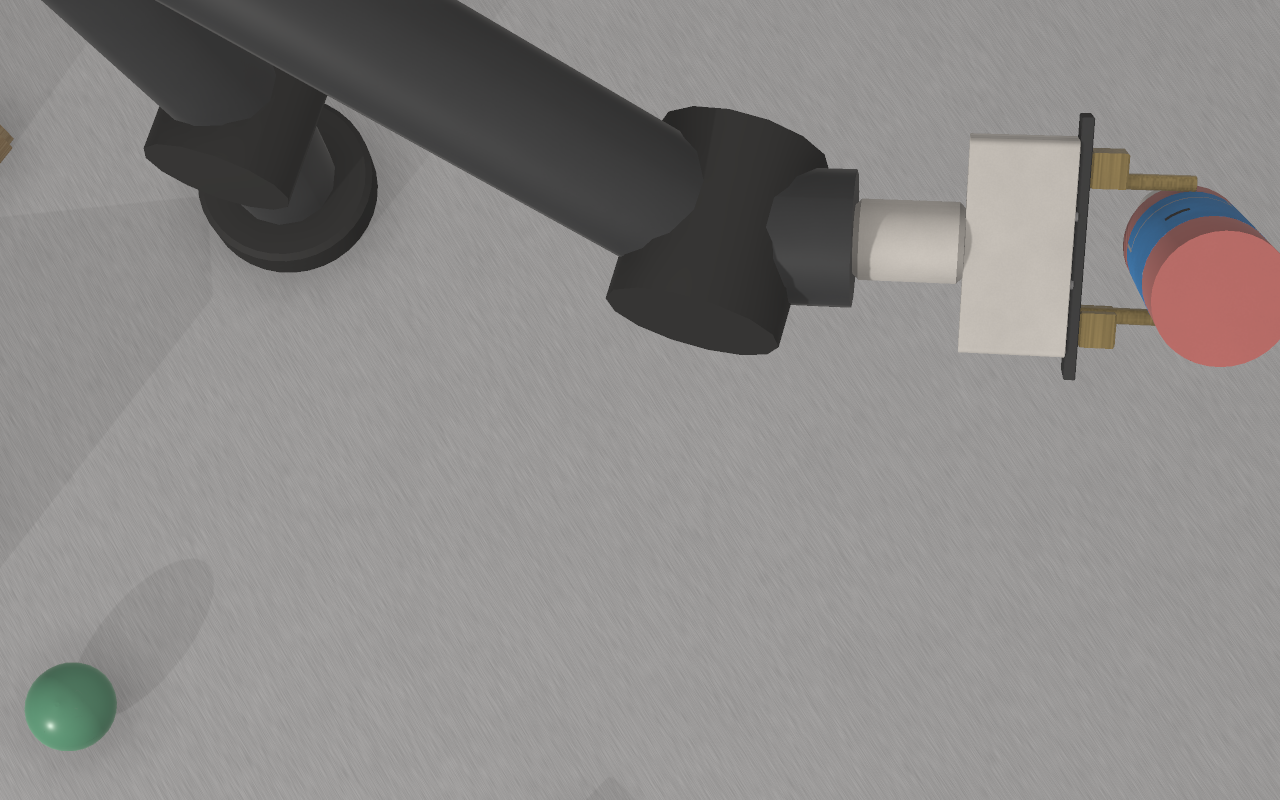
How far from the camera would you say the ball seen at (x=70, y=706) is? A rough figure will do.
Around 109 centimetres.
Estimate depth: the point at (x=988, y=545). A rough figure will do.
About 117 centimetres.
How far does the bottle seen at (x=1204, y=276) lie from the point of view of this shot? A rough figure will do.
Roughly 75 centimetres from the viewpoint.
Depth reading at the point at (x=998, y=108)? A rough figure will do.
That's 124 centimetres.
Could you estimate how far the point at (x=994, y=77) is from the camera? A rough figure will do.
It's roughly 125 centimetres from the lens.
depth from camera for the point at (x=17, y=333)
A rough figure will do.
Estimated at 120 centimetres.
Estimate the distance between the camera and the point at (x=304, y=319). A rough figure will do.
It's 121 centimetres away.
